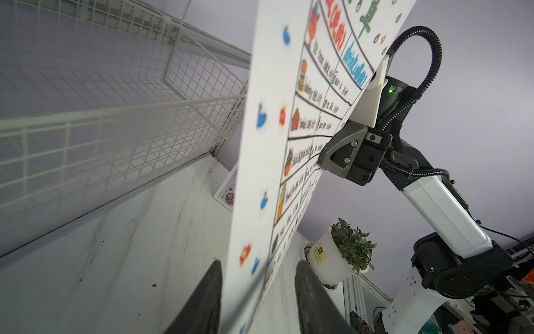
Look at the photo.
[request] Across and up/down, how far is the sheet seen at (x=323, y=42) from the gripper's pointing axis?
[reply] Right by 2.4cm, then up by 9.5cm
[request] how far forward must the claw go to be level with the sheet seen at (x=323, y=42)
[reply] Approximately 2.4cm
